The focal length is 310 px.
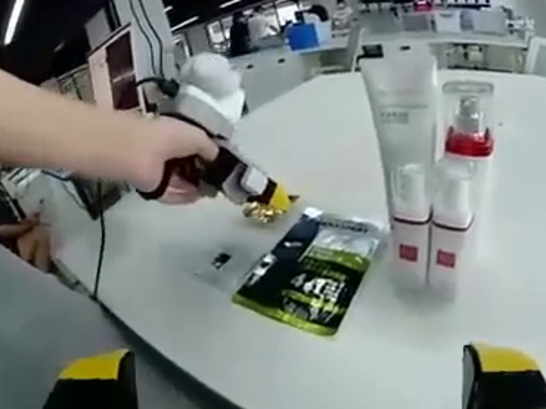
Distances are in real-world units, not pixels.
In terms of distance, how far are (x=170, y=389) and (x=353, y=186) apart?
0.345m

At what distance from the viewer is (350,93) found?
0.877m

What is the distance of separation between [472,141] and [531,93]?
0.733 m

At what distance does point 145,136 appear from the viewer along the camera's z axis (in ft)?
0.781

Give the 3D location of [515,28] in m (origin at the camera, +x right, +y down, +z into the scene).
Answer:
(3.289, -2.522, 2.794)

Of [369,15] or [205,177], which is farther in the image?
[369,15]

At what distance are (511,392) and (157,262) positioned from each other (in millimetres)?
416

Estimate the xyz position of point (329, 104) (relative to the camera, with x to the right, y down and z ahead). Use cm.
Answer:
(15.4, -28.1, 82.3)

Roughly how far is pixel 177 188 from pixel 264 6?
18.779 ft

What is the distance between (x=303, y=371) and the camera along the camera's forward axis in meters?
0.218

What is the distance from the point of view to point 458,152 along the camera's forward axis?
0.638 ft

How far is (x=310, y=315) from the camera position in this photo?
26.2 centimetres

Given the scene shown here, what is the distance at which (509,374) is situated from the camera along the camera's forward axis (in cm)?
6.5

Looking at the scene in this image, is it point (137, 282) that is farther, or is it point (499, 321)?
point (137, 282)

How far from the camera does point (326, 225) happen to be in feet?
1.194

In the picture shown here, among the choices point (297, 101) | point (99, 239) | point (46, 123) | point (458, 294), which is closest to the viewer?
point (46, 123)

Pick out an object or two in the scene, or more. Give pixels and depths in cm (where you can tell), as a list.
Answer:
- red-topped pump bottle (461,186): 17.7 cm
- tall white tube (400,158)
- black-green sachet (312,273): 30.3 cm

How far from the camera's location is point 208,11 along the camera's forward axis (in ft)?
15.582
